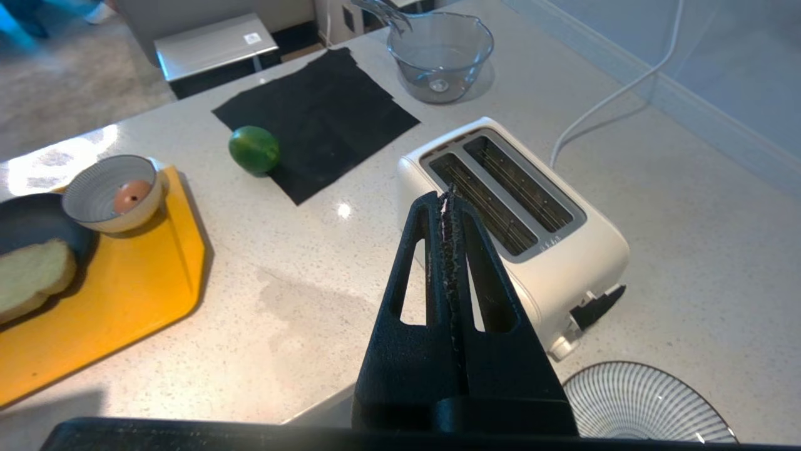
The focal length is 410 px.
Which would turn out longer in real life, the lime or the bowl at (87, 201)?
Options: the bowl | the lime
the bowl
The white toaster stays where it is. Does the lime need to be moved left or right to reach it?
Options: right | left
right
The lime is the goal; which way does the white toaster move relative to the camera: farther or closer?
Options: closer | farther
farther
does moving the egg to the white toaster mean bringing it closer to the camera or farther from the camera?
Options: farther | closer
closer
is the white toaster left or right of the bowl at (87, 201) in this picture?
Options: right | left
right
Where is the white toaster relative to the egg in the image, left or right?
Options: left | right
right
